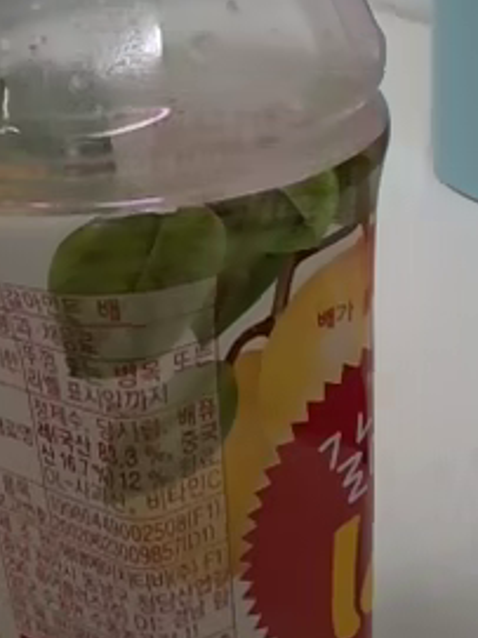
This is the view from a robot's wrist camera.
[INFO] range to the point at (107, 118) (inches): 4
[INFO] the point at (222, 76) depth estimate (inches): 4
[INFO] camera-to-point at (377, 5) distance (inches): 30
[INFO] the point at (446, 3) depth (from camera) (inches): 16
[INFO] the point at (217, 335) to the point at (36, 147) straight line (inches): 1
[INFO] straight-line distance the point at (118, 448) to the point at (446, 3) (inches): 14
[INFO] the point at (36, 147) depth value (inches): 4
